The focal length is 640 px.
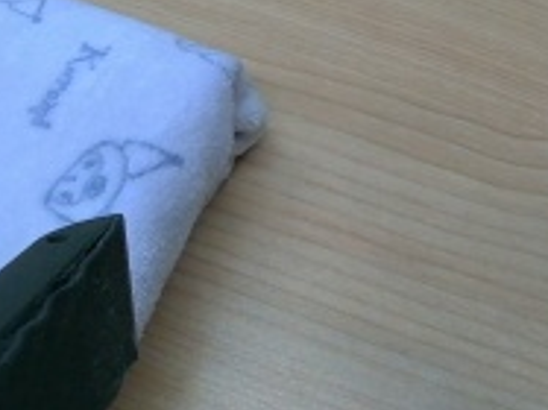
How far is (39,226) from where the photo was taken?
133mm

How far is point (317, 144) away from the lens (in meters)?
0.18

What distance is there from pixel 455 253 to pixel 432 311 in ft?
0.06

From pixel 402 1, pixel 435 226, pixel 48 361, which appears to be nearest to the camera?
pixel 48 361

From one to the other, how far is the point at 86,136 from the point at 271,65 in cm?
6.9

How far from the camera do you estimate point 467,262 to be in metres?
0.15

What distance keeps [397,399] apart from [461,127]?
0.264ft

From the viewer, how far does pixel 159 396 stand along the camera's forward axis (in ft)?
0.46

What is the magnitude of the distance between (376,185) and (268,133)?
35 mm

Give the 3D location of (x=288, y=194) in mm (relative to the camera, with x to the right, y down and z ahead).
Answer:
(4, -3, 168)

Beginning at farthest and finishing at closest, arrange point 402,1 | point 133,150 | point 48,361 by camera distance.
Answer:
point 402,1
point 133,150
point 48,361

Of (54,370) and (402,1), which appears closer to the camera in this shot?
(54,370)

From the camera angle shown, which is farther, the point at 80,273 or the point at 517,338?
the point at 517,338

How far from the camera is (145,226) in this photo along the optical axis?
0.424 feet

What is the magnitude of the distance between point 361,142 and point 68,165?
0.252ft

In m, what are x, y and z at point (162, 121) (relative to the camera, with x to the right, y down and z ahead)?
(-0.024, -0.018, 0.141)

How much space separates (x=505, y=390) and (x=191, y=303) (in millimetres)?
74

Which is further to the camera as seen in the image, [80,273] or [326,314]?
[326,314]

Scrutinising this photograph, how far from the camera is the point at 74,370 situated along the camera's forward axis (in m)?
0.08

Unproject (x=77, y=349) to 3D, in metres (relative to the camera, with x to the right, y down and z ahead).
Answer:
(-0.024, 0.018, 0.080)

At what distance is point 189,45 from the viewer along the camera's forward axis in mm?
159

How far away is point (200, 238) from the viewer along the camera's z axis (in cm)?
16.2

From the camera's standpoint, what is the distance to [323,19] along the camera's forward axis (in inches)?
8.05
